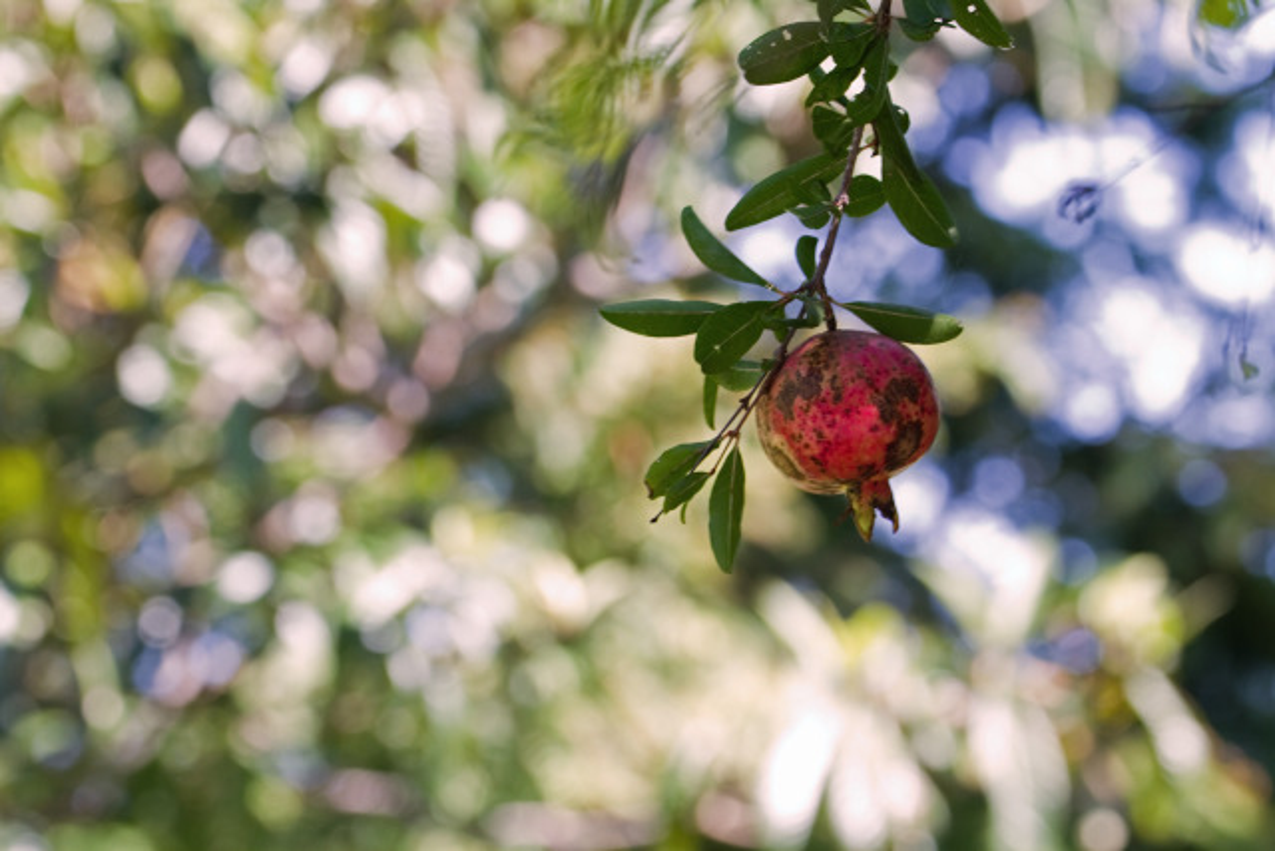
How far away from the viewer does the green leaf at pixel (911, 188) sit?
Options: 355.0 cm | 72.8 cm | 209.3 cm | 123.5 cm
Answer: 72.8 cm
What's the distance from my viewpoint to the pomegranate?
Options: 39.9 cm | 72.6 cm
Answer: 72.6 cm
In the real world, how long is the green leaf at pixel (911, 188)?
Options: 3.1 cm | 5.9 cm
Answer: 5.9 cm
